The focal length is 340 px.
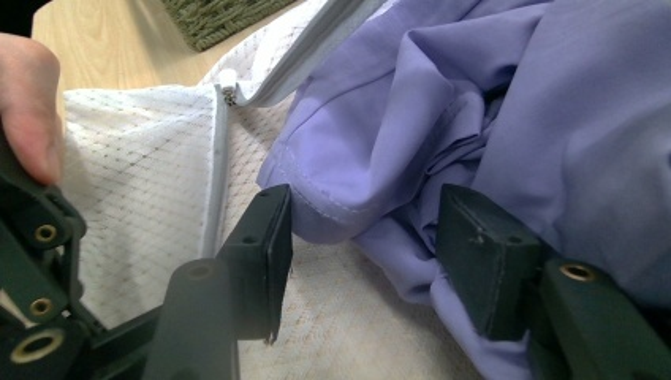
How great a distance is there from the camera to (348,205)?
93mm

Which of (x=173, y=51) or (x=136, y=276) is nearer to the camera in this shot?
(x=136, y=276)

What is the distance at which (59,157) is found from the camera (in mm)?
118

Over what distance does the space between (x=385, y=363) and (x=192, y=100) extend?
0.163m

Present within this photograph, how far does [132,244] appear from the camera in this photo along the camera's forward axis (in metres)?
0.168

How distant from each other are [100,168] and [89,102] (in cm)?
3.7

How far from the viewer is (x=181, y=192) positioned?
6.98 inches

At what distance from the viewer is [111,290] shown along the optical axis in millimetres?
155

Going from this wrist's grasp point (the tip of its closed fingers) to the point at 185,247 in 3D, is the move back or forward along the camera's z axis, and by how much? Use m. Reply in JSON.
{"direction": "forward", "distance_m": 0.046}

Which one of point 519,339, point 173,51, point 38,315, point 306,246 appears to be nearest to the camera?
point 519,339

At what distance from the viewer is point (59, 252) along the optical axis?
11.5cm

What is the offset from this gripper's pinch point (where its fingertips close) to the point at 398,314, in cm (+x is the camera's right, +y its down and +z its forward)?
(1.4, 3.6, 0.9)

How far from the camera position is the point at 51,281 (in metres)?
0.106

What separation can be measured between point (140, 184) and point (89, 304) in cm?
6.3

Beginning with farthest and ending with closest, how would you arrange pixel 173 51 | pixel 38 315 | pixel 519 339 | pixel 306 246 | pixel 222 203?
pixel 173 51 > pixel 222 203 > pixel 306 246 > pixel 38 315 > pixel 519 339

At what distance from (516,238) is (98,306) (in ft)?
0.557

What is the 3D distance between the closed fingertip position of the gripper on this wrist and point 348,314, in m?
0.040

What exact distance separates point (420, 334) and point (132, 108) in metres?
0.187

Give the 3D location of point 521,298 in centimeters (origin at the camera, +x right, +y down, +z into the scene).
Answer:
(4.0, 2.3, 7.2)

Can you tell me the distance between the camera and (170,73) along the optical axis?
0.255 metres

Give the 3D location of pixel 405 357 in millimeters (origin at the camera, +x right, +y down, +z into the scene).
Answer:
(24, 55, 114)

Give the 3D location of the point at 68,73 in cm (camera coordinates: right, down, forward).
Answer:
(-23.0, -10.1, 29.5)

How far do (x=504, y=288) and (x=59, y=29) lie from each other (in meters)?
0.472

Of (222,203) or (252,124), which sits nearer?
(222,203)

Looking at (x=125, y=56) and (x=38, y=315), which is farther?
(x=125, y=56)

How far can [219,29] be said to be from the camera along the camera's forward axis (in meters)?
0.254

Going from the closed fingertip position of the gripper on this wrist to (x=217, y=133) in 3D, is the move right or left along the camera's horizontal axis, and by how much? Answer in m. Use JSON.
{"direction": "left", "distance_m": 0.071}
